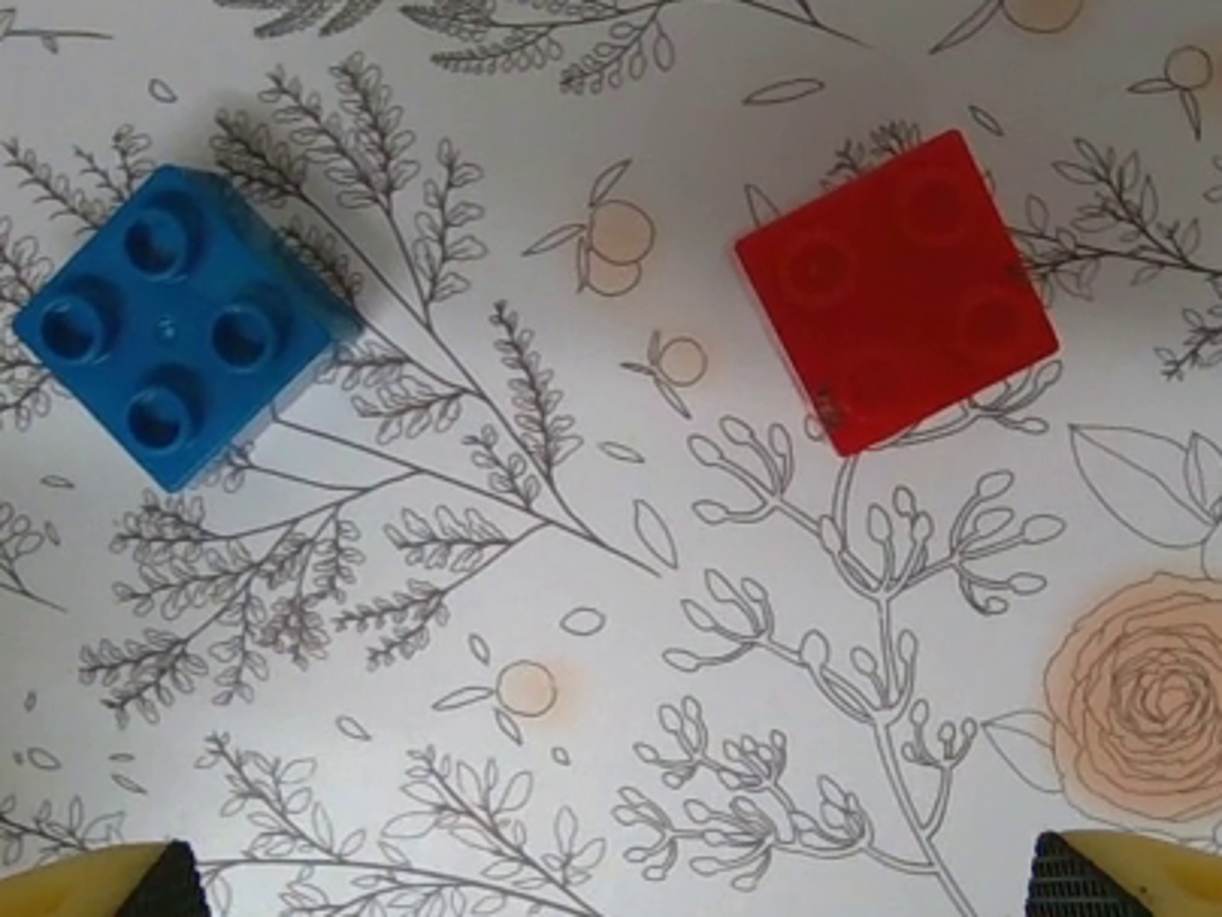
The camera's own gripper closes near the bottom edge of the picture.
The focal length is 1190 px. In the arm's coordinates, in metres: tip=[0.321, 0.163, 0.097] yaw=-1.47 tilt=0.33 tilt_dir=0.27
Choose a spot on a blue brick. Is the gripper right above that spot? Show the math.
Blue brick: pixel (179, 325)
Spot straight below the gripper: (642, 616)
Error right in the picture ≈ -0.060 m
Error up in the picture ≈ 0.044 m
Picture right, in the arm's axes = (cos(yaw), sin(yaw)) = (cos(-1.47), sin(-1.47)) = (0.101, -0.995)
Picture up, in the arm's axes = (-sin(yaw), cos(yaw)) = (0.995, 0.101)
Move = error right × picture right + error up × picture up = -0.060 × (0.101, -0.995) + 0.044 × (0.995, 0.101) = (0.038, 0.064) m
Target = tip + move = (0.321, 0.163) + (0.038, 0.064) = (0.359, 0.227) m
Length of the move = √(0.038² + 0.064²) = 0.074 m
Lined up (within 0.02 m)? 0.074 ≥ 0.02, so no
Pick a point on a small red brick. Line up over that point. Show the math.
Small red brick: pixel (896, 292)
Spot straight below the gripper: (642, 616)
Error right in the picture ≈ 0.033 m
Error up in the picture ≈ 0.047 m
Picture right, in the arm's axes = (cos(yaw), sin(yaw)) = (cos(-1.47), sin(-1.47)) = (0.101, -0.995)
Picture up, in the arm's axes = (-sin(yaw), cos(yaw)) = (0.995, 0.101)
Move = error right × picture right + error up × picture up = 0.033 × (0.101, -0.995) + 0.047 × (0.995, 0.101) = (0.050, -0.028) m
Target = tip + move = (0.321, 0.163) + (0.050, -0.028) = (0.371, 0.135) m
Length of the move = √(0.050² + (-0.028)²) = 0.057 m
Already lined up (within 0.02 m)? 0.057 ≥ 0.02, so no
